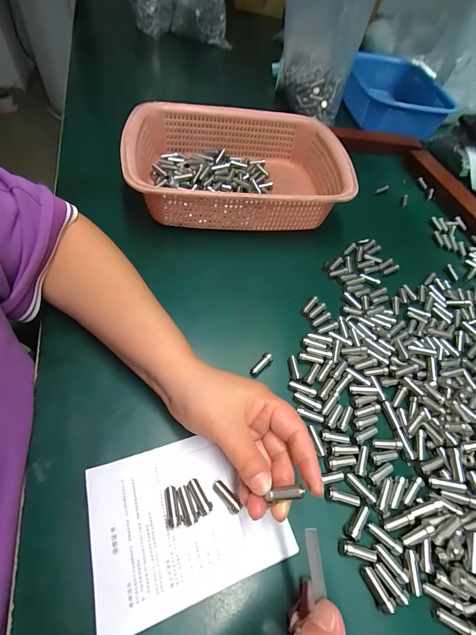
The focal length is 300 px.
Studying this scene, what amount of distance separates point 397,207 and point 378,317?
282mm

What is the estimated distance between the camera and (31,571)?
200 mm

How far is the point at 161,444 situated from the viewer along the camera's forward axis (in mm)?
254

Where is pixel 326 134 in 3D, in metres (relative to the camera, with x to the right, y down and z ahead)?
(0.134, -0.276, 0.453)

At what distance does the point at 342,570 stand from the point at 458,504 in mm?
116

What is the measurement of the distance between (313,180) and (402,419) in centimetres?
38.8

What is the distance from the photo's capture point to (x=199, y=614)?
0.658ft

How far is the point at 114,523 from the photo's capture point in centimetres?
21.9

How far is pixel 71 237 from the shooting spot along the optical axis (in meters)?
0.268

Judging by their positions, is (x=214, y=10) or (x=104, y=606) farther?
(x=214, y=10)

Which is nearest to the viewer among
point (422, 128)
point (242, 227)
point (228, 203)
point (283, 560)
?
point (283, 560)

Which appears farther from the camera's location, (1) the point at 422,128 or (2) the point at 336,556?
(1) the point at 422,128

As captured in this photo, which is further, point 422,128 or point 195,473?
point 422,128

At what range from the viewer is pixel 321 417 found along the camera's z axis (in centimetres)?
28.2

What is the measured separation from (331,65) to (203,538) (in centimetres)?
73.8

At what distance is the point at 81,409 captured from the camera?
26.2 centimetres

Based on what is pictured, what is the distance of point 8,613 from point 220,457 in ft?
0.525

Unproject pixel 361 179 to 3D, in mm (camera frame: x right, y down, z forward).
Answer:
(246, -275, 595)

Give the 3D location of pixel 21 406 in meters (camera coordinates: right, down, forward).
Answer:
(-0.172, 0.071, 0.237)

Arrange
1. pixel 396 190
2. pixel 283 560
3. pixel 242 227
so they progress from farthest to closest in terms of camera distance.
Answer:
pixel 396 190 > pixel 242 227 > pixel 283 560

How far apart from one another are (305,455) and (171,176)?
398 mm

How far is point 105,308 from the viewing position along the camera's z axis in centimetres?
25.5

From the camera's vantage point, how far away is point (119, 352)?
261mm
